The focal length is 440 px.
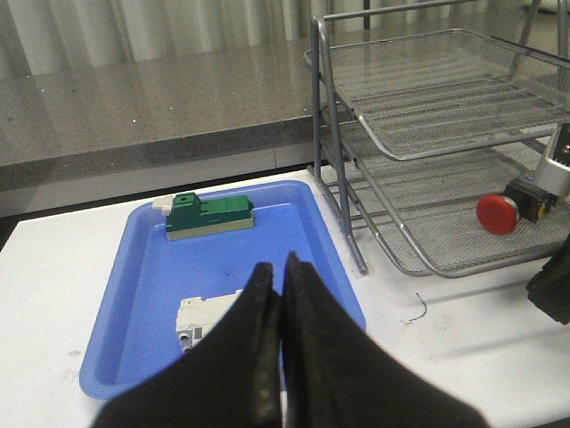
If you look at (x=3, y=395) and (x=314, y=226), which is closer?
(x=3, y=395)

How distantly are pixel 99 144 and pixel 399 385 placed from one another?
0.700m

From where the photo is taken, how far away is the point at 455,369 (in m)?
0.387

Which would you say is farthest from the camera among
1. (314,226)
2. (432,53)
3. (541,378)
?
(432,53)

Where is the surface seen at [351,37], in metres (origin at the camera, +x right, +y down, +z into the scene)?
(0.184, -0.440, 1.229)

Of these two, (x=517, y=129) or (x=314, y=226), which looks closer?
(x=517, y=129)

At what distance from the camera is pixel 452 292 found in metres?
0.465

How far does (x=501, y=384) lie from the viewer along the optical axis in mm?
369

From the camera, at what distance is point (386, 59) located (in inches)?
27.70

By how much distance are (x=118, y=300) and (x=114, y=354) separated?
6.5 centimetres

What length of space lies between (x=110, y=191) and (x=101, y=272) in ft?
0.620

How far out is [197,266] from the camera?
545 millimetres

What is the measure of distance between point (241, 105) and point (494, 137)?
0.470m

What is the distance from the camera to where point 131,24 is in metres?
1.162

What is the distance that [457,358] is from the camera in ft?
1.300

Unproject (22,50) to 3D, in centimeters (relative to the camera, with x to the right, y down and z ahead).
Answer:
(-69.3, -37.9, 116.0)

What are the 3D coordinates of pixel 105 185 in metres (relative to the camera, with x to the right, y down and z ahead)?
(-0.288, -0.013, 0.702)

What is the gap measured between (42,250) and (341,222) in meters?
0.419

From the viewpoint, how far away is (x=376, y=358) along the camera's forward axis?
0.074m

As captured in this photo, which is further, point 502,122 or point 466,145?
point 502,122

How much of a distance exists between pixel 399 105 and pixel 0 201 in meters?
0.612

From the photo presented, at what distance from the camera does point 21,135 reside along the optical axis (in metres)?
0.760

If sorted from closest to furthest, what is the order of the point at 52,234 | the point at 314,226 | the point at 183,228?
the point at 314,226, the point at 183,228, the point at 52,234
